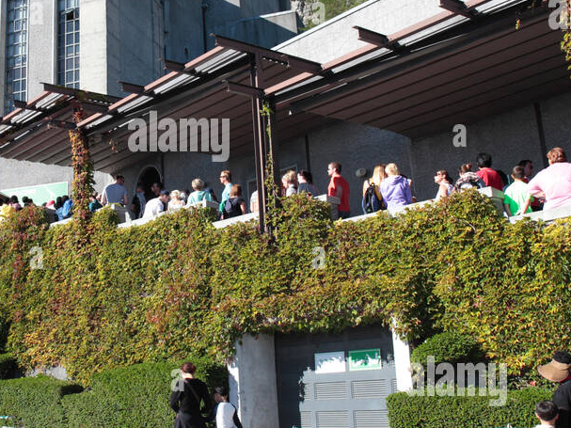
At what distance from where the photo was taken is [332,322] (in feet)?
42.5

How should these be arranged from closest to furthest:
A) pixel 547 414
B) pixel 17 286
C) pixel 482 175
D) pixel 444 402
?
1. pixel 547 414
2. pixel 444 402
3. pixel 482 175
4. pixel 17 286

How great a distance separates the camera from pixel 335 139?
1824cm

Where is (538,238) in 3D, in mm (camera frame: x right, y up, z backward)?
(3475, -324, -11112)

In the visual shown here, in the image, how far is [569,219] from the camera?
10929mm

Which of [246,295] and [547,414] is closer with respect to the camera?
[547,414]

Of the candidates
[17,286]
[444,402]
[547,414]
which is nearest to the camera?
[547,414]

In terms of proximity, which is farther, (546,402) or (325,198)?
(325,198)

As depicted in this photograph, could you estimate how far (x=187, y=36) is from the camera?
110 ft

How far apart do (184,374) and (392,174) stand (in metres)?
5.07

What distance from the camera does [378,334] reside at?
42.6 feet

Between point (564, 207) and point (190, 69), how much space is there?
7.11 metres

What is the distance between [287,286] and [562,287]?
4585 millimetres

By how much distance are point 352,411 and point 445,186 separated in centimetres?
414

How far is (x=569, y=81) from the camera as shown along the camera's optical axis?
48.3 feet

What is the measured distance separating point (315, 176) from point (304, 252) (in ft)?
17.8

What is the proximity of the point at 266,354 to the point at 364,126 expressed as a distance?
6.13 m

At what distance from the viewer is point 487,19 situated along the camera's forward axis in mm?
12074

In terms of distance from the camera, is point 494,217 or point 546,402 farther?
point 494,217

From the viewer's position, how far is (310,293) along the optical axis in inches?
516

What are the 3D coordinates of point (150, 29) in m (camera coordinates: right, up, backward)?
(-5.54, 7.56, -30.01)

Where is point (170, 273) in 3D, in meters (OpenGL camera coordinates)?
(-2.37, -1.22, -15.31)

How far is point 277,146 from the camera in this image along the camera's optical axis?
767 inches
